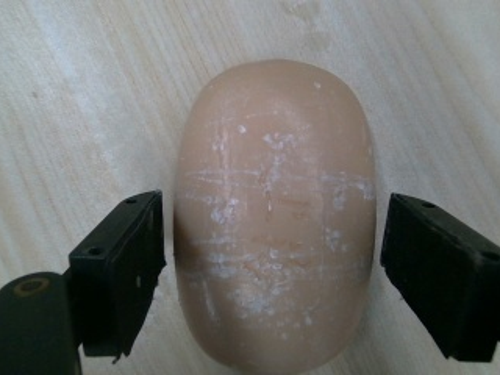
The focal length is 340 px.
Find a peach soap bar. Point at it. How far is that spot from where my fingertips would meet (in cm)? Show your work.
Where the fingertips would meet: pixel (266, 213), depth ≈ 11.2 cm
Peach soap bar: pixel (272, 211), depth ≈ 7.6 cm
Forward = object depth − fingertip depth = 7.6 − 11.2 = -3.6 cm
Right of the fingertips ≈ -0.2 cm
Down from the fingertips ≈ -0.3 cm
Straight-line distance = √(forward² + right² + down²) = √((-3.6)² + (-0.2)² + (-0.3)²) = 3.6 cm
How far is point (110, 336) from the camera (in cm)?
6.7
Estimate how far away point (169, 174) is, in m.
0.11
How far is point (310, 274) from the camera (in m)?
0.08
